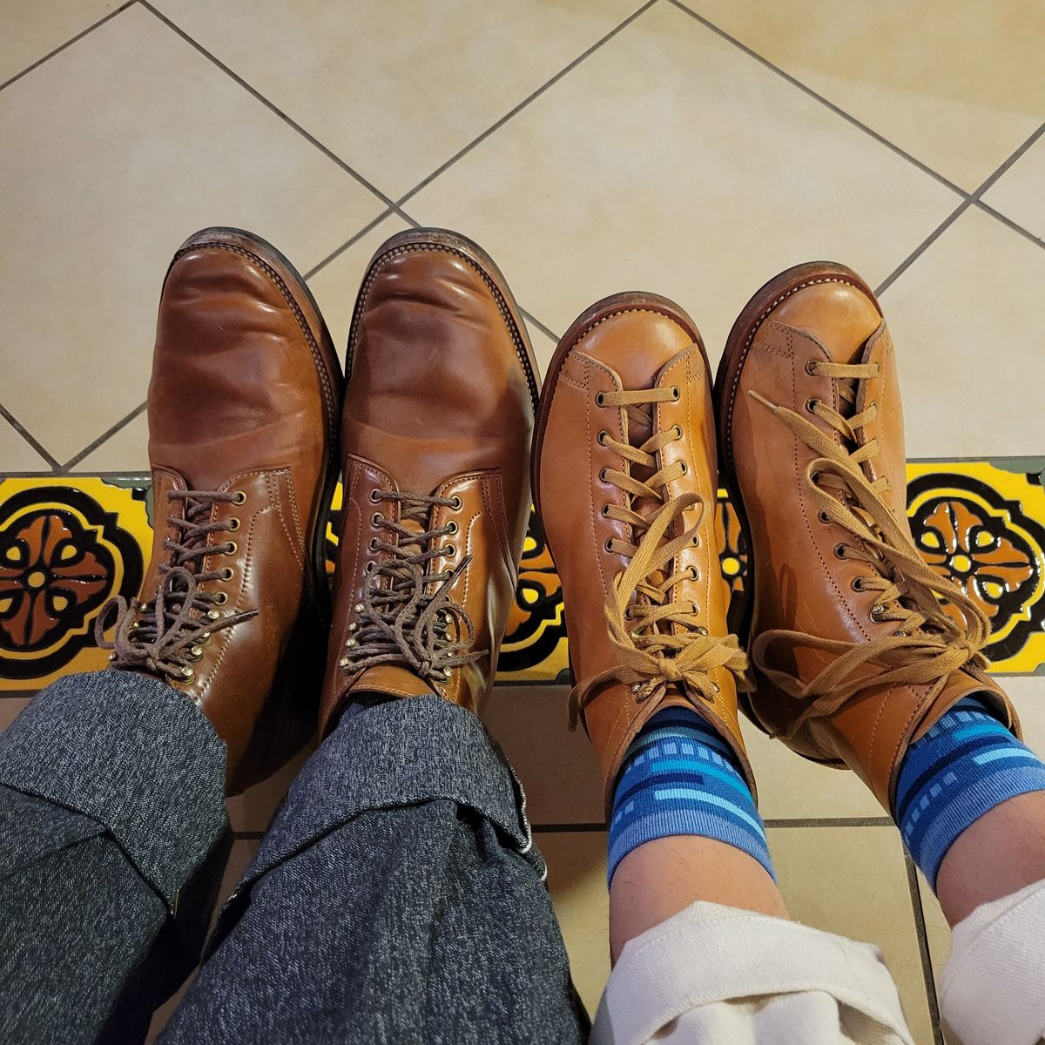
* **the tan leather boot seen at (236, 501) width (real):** 104 mm
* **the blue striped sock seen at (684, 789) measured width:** 92 mm
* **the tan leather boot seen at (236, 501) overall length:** 330 mm
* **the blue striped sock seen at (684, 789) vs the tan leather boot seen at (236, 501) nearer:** the blue striped sock
